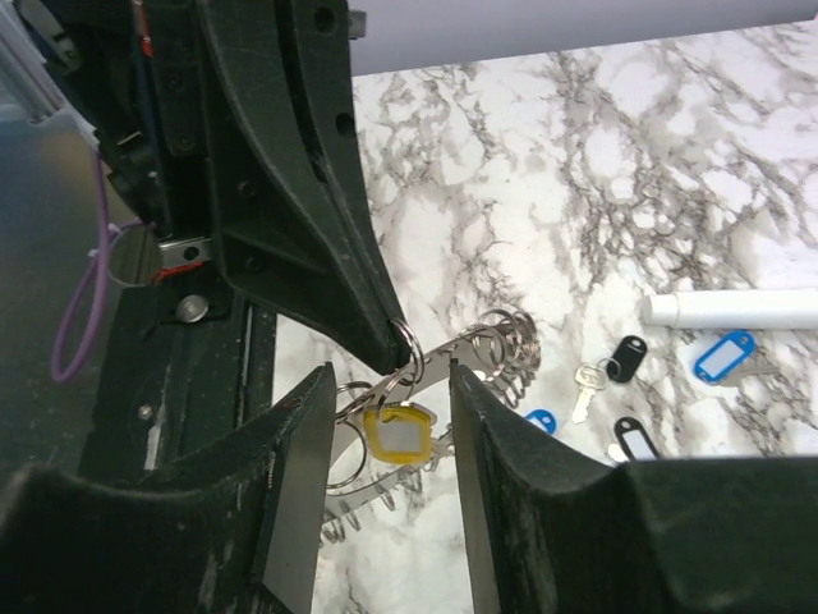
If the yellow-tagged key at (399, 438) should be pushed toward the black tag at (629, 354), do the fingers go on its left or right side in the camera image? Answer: left
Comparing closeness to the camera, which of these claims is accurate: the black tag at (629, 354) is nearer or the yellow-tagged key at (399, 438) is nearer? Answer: the yellow-tagged key is nearer
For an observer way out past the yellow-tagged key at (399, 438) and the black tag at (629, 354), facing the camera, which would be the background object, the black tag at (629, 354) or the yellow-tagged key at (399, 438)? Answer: the yellow-tagged key
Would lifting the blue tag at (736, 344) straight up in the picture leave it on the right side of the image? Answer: yes
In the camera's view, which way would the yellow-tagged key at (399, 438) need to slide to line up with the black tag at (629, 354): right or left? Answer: right
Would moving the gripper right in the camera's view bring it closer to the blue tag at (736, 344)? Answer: yes
